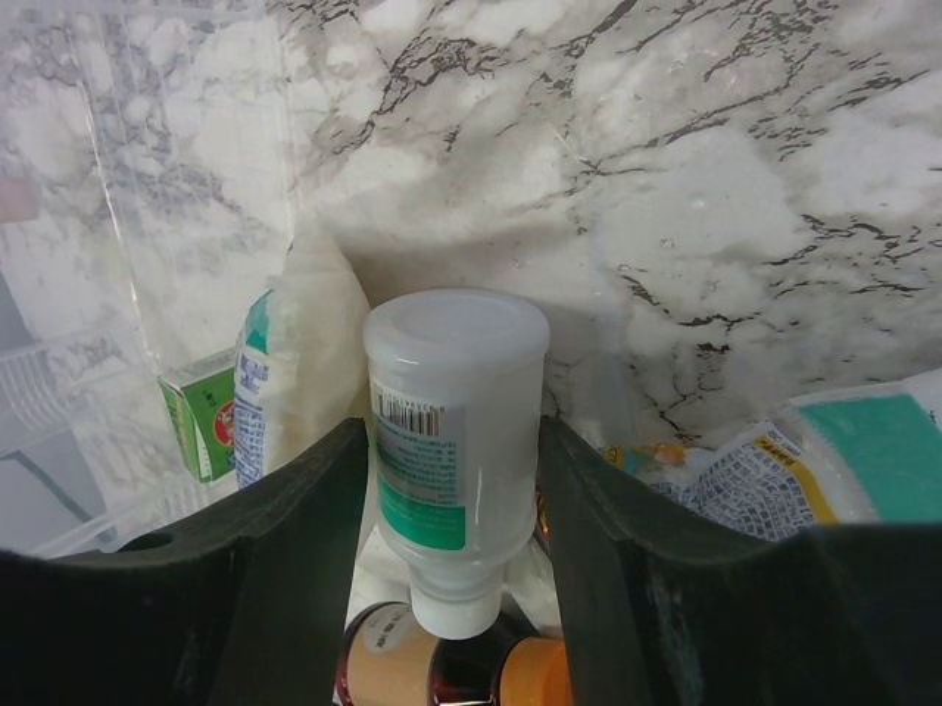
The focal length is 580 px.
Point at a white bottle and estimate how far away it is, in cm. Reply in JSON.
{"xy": [454, 346], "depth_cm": 13.1}
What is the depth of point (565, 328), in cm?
15.3
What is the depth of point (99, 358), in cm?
38.6
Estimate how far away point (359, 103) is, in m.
0.17
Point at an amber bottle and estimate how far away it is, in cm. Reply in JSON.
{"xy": [390, 647], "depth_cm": 20.3}
